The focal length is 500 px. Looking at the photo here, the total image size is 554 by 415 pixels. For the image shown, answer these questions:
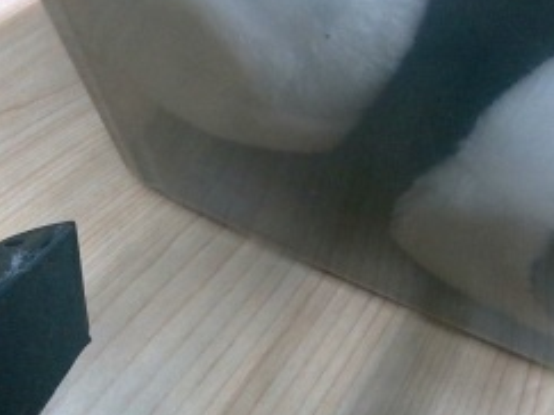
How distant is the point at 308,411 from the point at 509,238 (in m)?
0.075

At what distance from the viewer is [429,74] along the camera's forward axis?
9.6cm

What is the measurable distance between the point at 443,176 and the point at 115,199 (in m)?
0.116

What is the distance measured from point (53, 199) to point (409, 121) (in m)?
0.130

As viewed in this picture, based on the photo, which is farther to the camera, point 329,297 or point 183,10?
point 329,297

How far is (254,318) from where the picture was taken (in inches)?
6.02

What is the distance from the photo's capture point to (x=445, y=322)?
0.152 meters

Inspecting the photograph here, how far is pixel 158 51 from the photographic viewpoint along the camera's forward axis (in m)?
0.118

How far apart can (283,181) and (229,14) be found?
4.9 centimetres

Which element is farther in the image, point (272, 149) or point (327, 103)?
point (272, 149)

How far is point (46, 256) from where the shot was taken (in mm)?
78

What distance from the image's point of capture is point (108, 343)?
0.481 feet

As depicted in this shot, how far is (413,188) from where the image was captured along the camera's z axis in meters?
0.101

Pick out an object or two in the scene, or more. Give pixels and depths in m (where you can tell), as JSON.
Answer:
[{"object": "panda", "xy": [482, 124], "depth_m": 0.097}, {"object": "clear box", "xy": [277, 197]}]

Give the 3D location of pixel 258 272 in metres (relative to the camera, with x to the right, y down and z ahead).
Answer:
(-0.006, 0.021, 0.162)

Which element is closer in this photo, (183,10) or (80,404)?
(183,10)

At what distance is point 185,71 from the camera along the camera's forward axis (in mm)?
108

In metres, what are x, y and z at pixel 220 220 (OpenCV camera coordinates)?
(-0.020, 0.004, 0.172)
